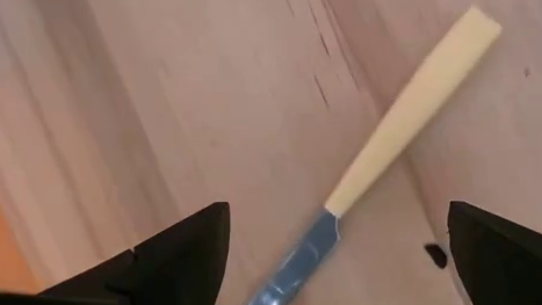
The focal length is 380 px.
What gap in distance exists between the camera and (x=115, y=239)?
209 mm

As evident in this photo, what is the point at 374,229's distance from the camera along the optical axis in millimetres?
179

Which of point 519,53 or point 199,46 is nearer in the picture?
point 519,53

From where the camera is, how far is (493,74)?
0.165m

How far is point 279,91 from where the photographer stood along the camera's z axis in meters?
0.187

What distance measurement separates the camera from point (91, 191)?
8.31 inches

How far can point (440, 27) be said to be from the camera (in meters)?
0.170

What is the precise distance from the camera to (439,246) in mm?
173

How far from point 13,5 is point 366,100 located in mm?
196

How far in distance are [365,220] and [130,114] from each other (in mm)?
133

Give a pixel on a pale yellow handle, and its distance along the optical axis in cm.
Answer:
(414, 107), 16.5 cm

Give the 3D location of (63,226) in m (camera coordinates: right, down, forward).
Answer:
(-0.113, 0.041, 0.215)

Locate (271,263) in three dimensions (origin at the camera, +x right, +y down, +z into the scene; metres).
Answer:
(0.000, 0.057, 0.191)

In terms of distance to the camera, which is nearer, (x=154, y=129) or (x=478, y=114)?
(x=478, y=114)

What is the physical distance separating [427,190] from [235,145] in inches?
3.83

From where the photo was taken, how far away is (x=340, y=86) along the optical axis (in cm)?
18.0

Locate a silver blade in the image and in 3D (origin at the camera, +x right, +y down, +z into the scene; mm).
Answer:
(282, 291), at (6, 70, 189)

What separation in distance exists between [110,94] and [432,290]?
7.55 inches
